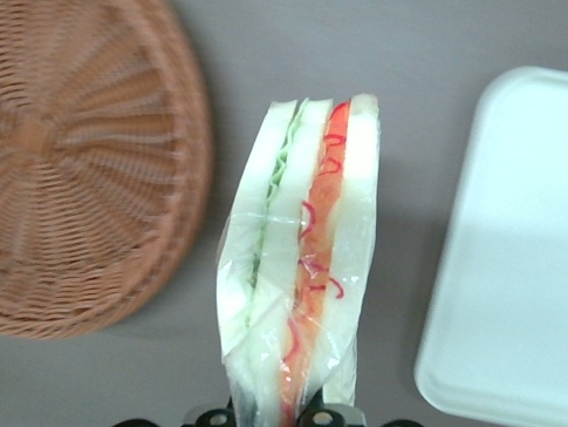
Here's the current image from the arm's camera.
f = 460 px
**Who's closer to the camera, the spot at (156, 4) or the spot at (45, 51)?**
The spot at (156, 4)

**What is the distance between the camera and the spot at (562, 128)?**
30.7 cm

**Give the depth of the spot at (24, 268) relative to the camera.**
38.6 cm

